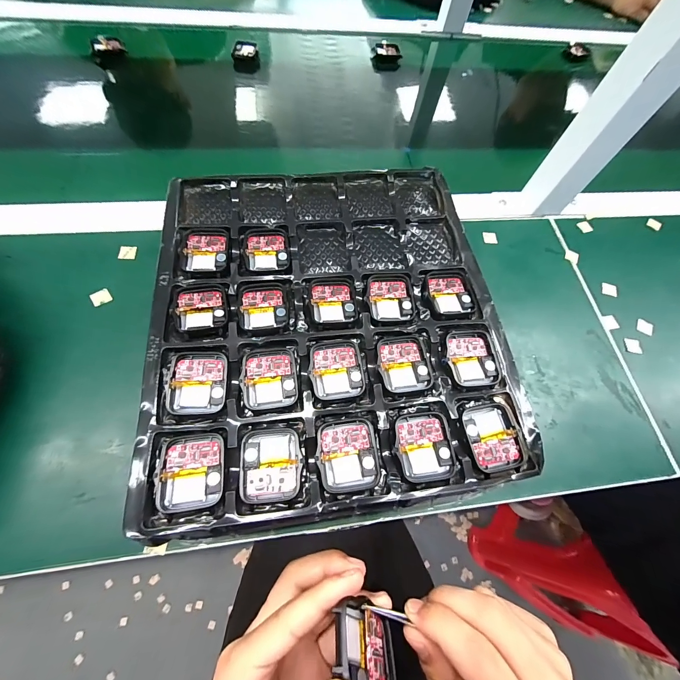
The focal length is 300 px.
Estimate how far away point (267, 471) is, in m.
0.189
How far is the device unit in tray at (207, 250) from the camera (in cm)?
25.3
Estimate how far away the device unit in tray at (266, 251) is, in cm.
25.8
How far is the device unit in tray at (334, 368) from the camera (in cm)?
22.0
